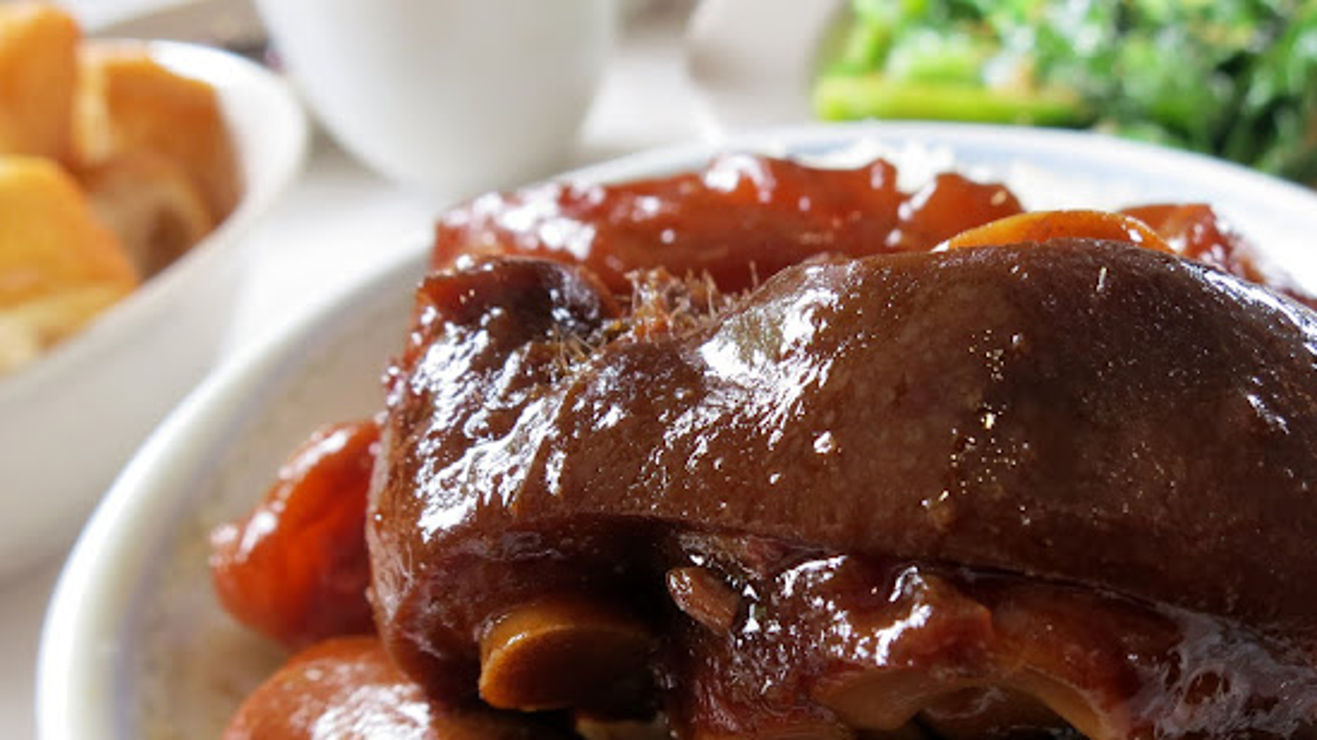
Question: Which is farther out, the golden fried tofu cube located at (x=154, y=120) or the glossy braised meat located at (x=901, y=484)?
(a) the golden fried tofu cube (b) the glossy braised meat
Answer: a

